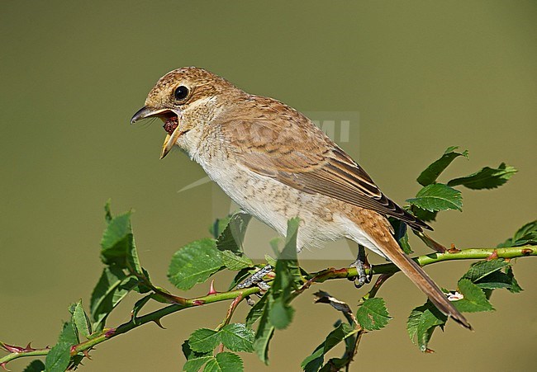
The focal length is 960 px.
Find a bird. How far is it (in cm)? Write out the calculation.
Position in the image: (282, 168)
Opposite edges: (155, 84), (470, 327)
Span in the image = sqrt((470 - 155)^2 + (327 - 84)^2) = 398 px
Real span ≈ 16.3 cm
Distance = focal length * real span / span in the image = 960 * 16.3 / 398 = 39.3 cm
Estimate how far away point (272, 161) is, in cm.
39.4
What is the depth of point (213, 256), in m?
0.310
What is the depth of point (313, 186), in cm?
38.7
